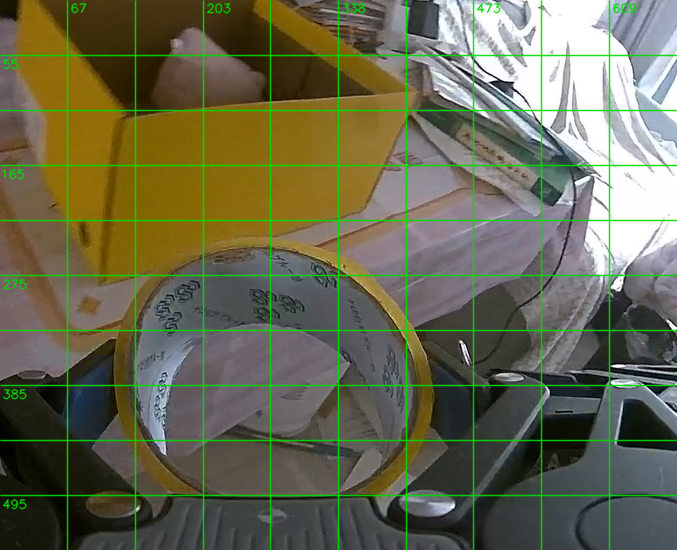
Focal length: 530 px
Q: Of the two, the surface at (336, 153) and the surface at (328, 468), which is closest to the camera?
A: surface at (336, 153)
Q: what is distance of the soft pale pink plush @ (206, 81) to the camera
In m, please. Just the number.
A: 0.408
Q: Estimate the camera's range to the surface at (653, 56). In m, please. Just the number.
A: 3.052
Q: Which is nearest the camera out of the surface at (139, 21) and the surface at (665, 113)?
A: surface at (139, 21)
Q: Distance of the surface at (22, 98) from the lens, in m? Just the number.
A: 0.348
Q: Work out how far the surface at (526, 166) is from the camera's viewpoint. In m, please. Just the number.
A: 0.606
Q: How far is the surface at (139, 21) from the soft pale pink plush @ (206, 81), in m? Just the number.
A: 0.082
